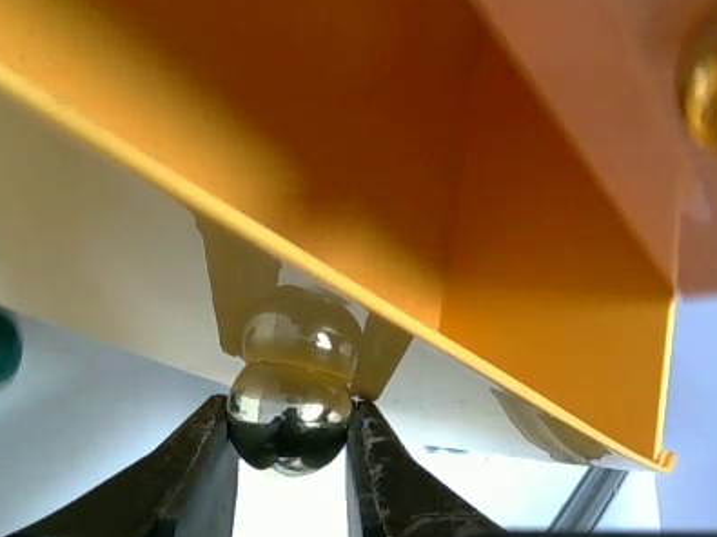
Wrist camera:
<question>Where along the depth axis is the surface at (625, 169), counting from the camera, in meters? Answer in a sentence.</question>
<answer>In this image, the depth of the surface at (625, 169) is roughly 0.146 m.</answer>
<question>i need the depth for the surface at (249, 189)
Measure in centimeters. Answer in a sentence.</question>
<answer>From the lens, the surface at (249, 189) is about 20.1 cm away.</answer>
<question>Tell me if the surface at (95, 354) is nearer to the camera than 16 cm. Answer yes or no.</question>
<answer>no</answer>
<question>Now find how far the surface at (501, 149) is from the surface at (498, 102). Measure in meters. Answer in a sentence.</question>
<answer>The actual distance between the surface at (498, 102) and the surface at (501, 149) is close to 0.020 m.</answer>
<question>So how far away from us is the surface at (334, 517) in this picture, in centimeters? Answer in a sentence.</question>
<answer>The surface at (334, 517) is at a depth of 34.8 cm.</answer>
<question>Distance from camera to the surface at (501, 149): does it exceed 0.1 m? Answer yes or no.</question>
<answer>yes</answer>
